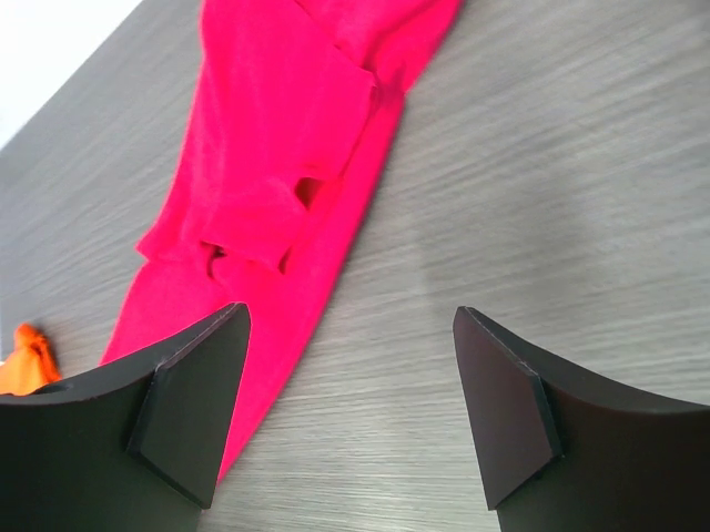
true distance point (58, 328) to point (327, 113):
19 inches
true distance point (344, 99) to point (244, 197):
4 inches
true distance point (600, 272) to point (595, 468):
7 inches
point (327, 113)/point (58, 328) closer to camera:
Point (327, 113)
